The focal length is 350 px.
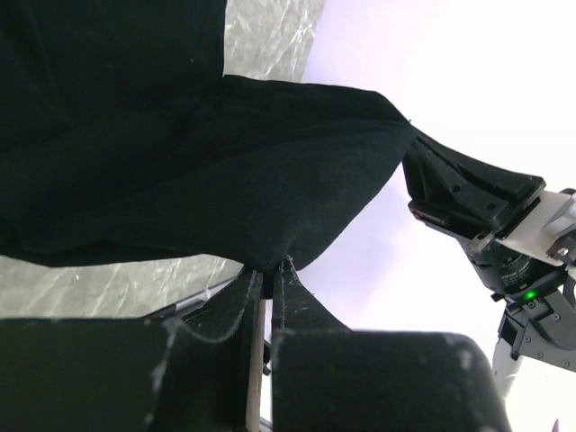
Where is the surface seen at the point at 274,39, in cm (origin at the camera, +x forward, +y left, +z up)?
(51.5, 1.7, 26.3)

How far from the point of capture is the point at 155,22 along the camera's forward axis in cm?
28.3

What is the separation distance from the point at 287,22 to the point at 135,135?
36.5 centimetres

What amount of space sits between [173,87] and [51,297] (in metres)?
0.210

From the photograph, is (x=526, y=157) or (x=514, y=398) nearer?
(x=514, y=398)

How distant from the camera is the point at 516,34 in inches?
23.64

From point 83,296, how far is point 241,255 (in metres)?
0.257

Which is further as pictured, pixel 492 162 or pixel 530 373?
pixel 492 162

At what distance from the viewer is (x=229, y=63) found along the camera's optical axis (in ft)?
1.388

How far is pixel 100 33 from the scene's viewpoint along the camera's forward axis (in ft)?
0.804

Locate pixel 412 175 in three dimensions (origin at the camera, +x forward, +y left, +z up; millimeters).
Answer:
(350, -125, 42)

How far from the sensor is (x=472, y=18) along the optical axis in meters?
0.619

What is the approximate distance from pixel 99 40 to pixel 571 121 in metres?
0.694

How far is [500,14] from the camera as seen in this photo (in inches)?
23.88

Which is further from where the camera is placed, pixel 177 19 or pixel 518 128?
pixel 518 128

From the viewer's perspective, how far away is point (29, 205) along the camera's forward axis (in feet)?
0.751

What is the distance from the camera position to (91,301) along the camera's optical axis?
33.4 centimetres

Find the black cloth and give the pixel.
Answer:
(208, 172)
